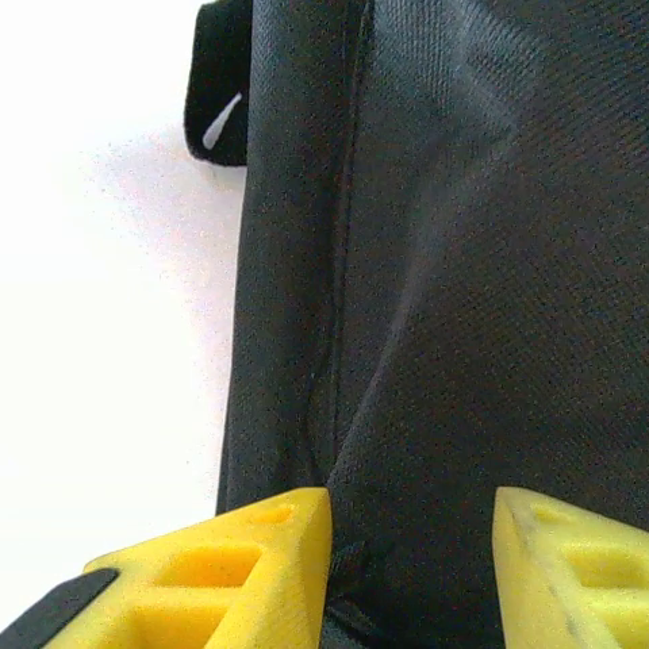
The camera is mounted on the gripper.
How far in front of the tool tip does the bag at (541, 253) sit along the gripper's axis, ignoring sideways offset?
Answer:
roughly 1.4 cm
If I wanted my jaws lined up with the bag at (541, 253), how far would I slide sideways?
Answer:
right by 2.1 cm
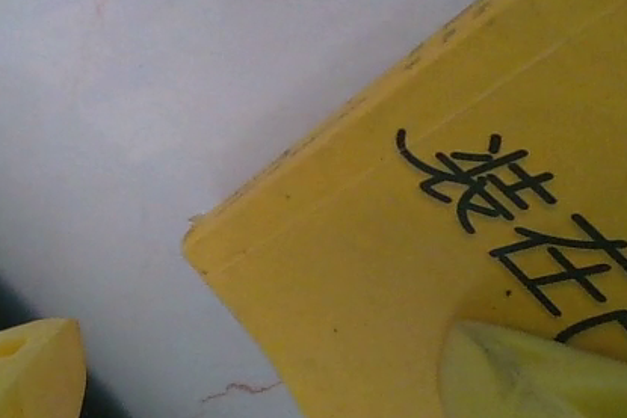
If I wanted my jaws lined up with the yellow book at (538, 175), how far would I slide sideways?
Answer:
right by 3.5 cm
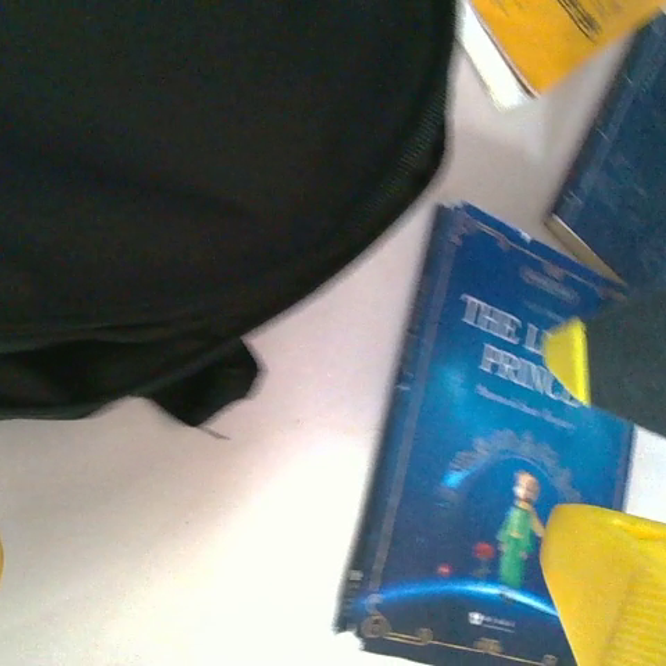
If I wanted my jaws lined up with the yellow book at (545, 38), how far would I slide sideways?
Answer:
right by 15.2 cm
